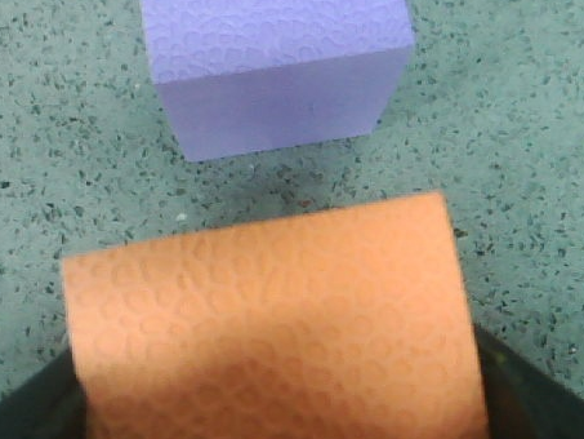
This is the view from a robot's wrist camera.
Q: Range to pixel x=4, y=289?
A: 189 millimeters
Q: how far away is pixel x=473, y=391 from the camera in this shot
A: 96 millimeters
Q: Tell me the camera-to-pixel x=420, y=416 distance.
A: 94 millimeters
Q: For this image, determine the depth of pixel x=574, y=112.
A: 205 millimeters
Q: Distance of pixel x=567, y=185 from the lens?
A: 200 millimeters
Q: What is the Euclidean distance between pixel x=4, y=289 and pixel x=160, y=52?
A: 93 millimeters
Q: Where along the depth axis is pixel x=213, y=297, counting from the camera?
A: 95 millimeters
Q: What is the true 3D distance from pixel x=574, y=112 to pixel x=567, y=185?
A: 24 millimeters
